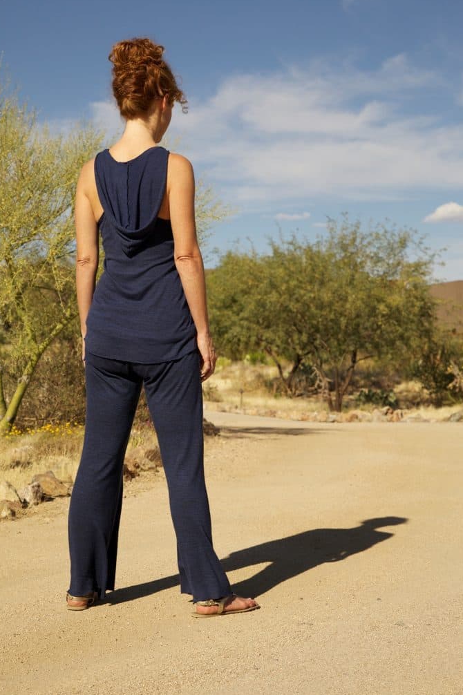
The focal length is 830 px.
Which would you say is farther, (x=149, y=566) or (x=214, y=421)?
(x=214, y=421)

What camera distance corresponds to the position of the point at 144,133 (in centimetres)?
395

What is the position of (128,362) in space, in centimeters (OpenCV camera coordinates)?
(-48, 7, 383)

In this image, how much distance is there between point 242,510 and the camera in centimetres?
661

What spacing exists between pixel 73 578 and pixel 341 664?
143cm

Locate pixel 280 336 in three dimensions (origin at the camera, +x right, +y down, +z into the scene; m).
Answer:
(1.44, -0.31, 24.19)

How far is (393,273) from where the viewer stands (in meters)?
24.5

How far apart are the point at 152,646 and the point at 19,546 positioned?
90.4 inches

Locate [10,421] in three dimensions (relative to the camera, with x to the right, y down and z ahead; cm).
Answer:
(-307, 102, 1152)

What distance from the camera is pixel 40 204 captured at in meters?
11.6

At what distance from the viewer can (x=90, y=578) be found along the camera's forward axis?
3981 mm

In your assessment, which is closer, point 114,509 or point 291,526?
point 114,509

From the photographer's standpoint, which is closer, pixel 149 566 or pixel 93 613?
pixel 93 613

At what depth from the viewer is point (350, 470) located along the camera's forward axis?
8.81 meters

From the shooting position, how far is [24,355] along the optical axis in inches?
465

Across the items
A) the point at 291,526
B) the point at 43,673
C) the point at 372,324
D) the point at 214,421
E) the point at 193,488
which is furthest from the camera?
the point at 372,324

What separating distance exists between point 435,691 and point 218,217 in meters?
10.4

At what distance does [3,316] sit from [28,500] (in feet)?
17.9

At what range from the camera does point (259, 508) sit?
6674 mm

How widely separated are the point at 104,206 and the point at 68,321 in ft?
26.2

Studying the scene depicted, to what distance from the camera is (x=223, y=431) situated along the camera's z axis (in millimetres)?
13724

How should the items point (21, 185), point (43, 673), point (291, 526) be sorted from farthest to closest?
point (21, 185), point (291, 526), point (43, 673)

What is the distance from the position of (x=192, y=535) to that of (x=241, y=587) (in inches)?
27.0
